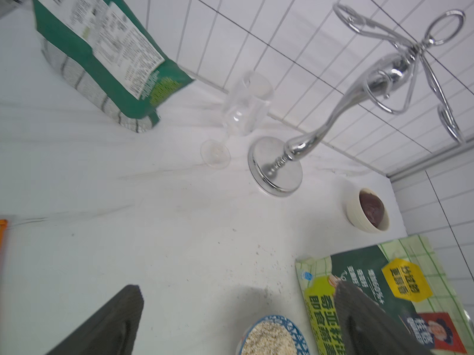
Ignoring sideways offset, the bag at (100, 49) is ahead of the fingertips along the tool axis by 27.2 cm.
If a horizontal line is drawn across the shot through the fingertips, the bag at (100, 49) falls above it.
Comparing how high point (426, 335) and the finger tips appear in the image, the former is lower.
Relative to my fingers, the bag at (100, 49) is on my left.
